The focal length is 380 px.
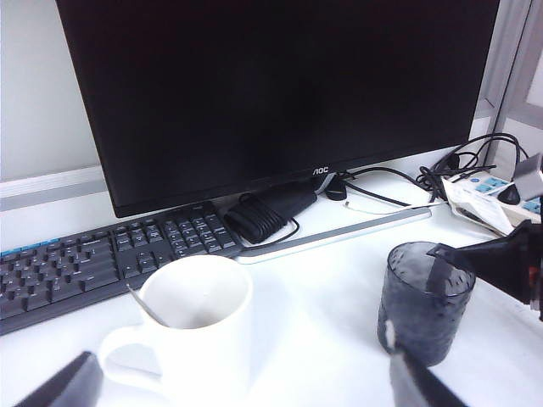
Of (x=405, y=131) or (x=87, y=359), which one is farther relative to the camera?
(x=405, y=131)

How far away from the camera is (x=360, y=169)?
702mm

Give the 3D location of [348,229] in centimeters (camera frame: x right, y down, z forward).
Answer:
(10.3, 3.7, 56.7)

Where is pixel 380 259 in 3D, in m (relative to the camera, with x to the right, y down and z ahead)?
(0.137, 0.074, 0.517)

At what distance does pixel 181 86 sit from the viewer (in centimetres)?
41.3

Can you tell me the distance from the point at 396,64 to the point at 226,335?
406mm

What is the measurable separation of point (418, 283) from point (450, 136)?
0.319 metres

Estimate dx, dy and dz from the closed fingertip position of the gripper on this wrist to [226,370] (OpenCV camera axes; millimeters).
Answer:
(-31, 91, 204)

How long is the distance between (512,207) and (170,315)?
614mm

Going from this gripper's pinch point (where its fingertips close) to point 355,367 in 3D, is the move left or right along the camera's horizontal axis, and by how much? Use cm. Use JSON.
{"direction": "right", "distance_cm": 8.4}

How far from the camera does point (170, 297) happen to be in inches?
12.85

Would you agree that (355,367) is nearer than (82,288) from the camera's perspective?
Yes

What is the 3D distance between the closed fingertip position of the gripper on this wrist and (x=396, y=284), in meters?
0.274

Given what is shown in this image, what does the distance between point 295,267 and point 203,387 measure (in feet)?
0.747

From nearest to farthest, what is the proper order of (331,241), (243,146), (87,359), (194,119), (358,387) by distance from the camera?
(87,359)
(358,387)
(194,119)
(243,146)
(331,241)

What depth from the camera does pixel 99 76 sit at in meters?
0.381

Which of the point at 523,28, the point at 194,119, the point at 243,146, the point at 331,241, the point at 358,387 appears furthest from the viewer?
the point at 523,28

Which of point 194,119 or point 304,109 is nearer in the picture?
point 194,119

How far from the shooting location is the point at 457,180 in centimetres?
73.5

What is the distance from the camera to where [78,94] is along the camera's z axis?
1.555 ft

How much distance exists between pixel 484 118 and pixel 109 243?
73.4cm

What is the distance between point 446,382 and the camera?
362 mm

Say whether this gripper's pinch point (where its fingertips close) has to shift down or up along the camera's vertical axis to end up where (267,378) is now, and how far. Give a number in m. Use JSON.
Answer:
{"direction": "down", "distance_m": 0.127}

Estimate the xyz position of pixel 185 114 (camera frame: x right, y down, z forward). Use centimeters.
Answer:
(-10.4, -10.1, 42.9)

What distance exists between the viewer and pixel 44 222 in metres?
0.516

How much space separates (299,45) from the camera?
1.446 feet

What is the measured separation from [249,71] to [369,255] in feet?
0.934
